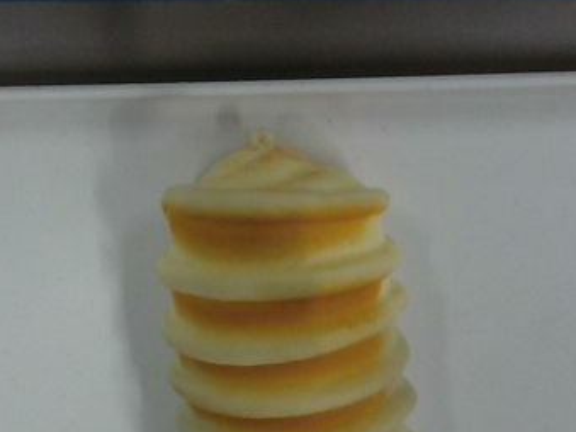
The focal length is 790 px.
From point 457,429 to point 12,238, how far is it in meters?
0.15

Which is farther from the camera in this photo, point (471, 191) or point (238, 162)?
point (471, 191)

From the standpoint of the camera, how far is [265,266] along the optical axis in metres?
0.19

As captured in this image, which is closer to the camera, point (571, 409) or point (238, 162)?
point (238, 162)

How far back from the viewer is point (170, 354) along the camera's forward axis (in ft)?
0.80

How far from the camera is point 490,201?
9.10 inches

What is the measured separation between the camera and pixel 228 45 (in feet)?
0.69

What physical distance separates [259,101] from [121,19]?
43 millimetres

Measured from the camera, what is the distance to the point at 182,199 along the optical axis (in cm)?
19.6

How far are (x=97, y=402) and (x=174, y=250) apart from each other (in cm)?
7.3

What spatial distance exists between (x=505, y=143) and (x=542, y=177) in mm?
16

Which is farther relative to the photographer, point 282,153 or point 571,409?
point 571,409

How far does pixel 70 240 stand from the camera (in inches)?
8.96

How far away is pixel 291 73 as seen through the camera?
0.22 m

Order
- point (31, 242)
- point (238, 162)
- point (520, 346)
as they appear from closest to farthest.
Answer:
point (238, 162) → point (31, 242) → point (520, 346)

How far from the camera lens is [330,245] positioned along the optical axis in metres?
0.19

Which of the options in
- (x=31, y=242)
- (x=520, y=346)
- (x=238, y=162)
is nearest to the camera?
(x=238, y=162)

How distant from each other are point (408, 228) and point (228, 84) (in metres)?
0.07

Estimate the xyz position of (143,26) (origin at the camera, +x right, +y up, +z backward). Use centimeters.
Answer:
(-3.8, 5.1, -20.9)

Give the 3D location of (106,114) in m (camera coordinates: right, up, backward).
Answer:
(-0.050, 0.028, -0.215)

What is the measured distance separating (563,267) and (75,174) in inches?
5.75

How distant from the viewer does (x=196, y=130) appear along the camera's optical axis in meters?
0.22

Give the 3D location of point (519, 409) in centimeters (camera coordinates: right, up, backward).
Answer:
(7.4, -6.2, -25.7)
